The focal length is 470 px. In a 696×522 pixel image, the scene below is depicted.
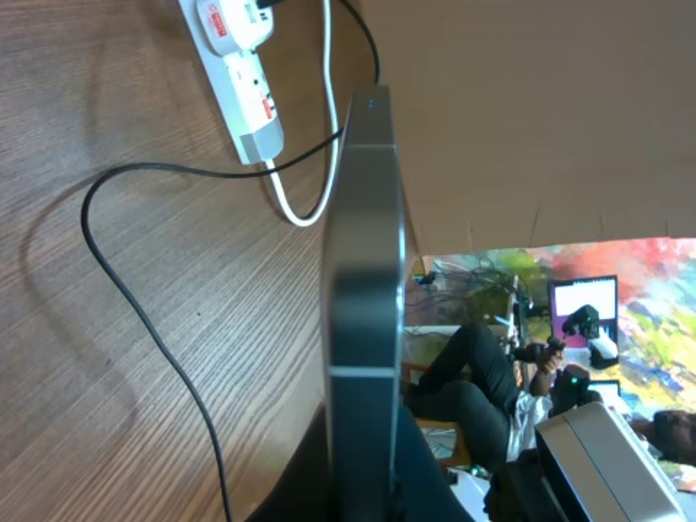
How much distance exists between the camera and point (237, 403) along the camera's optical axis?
0.443 meters

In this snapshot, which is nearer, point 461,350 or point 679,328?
point 461,350

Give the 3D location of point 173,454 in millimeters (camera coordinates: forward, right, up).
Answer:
(372, -137, -152)

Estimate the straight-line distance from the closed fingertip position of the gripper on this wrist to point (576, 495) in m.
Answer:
0.085

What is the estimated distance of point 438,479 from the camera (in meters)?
0.063

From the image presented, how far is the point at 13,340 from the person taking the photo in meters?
0.274

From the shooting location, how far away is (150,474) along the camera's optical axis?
1.154 feet

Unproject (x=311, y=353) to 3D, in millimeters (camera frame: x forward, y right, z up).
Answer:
(564, -44, -110)

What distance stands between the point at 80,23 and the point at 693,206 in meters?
0.852

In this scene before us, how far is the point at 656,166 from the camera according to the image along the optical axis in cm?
72.2

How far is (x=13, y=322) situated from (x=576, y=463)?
29.5 cm

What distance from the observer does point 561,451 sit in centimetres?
14.6

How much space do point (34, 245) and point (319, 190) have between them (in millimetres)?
359

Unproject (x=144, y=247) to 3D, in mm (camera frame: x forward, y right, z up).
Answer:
(357, -152, 10)

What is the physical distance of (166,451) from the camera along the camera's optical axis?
366 millimetres

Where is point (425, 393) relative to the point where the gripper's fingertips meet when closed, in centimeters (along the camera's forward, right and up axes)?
(167.8, 29.3, -47.0)

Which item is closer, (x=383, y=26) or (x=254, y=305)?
(x=254, y=305)

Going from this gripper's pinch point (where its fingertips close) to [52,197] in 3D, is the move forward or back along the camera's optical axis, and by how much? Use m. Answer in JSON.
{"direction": "forward", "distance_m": 0.202}

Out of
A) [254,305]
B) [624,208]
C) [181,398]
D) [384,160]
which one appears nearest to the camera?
[384,160]

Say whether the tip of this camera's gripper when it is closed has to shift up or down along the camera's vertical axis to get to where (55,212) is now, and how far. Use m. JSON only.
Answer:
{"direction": "up", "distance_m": 0.064}

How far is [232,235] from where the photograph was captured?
448mm

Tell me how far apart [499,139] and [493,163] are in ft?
0.139

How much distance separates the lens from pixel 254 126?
443 millimetres

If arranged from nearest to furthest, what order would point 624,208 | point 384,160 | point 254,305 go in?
point 384,160, point 254,305, point 624,208

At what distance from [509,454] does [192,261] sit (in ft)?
5.057

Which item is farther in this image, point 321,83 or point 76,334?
point 321,83

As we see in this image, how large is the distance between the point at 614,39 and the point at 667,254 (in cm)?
195.3
